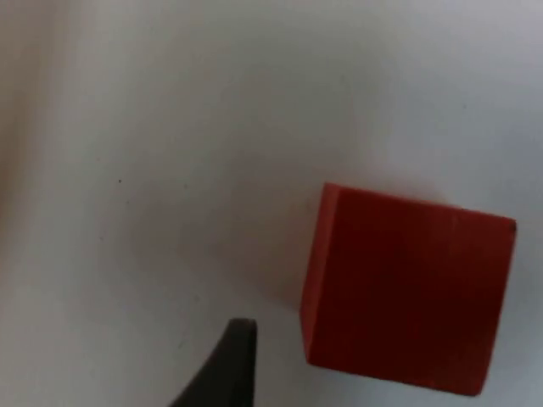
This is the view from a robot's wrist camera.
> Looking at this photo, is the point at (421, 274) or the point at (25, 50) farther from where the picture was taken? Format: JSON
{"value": "point at (25, 50)"}
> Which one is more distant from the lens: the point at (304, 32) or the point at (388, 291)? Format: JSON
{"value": "point at (304, 32)"}
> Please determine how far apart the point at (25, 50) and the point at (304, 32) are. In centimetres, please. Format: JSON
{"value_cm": 10.2}
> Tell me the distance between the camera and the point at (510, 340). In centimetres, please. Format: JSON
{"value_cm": 18.9}
